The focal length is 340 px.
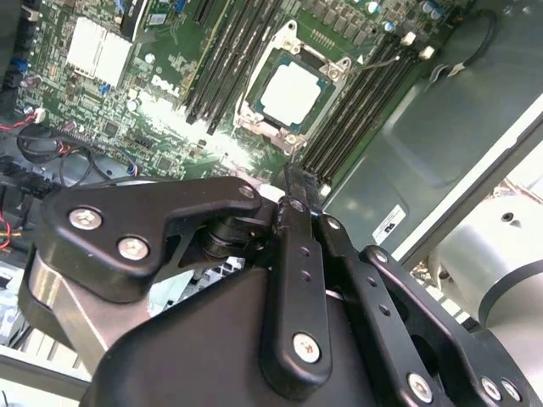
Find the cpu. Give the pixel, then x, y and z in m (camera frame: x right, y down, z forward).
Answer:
[290, 92], at (0.018, -0.097, 0.299)

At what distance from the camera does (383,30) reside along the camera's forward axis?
28.0cm

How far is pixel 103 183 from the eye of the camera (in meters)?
0.33

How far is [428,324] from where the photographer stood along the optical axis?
0.10 m

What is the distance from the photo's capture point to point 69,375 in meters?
0.27

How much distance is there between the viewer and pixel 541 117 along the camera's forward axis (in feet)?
0.55

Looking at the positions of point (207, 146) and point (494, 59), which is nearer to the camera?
point (494, 59)

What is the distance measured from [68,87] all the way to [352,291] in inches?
12.66

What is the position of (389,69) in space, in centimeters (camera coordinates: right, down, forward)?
(10.6, -11.7, 29.7)

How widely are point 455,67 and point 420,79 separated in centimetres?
4.3

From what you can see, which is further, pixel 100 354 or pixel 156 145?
pixel 156 145

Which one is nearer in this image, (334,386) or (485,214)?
(334,386)

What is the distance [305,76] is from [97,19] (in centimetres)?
18.1

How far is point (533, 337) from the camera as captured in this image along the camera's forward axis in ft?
0.97

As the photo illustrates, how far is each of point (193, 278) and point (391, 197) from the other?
7.58 inches

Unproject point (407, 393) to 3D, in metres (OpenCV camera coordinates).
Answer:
(0.026, 0.036, 0.062)

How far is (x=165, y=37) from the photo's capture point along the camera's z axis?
28.5 cm

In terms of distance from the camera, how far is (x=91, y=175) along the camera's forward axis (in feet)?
1.12
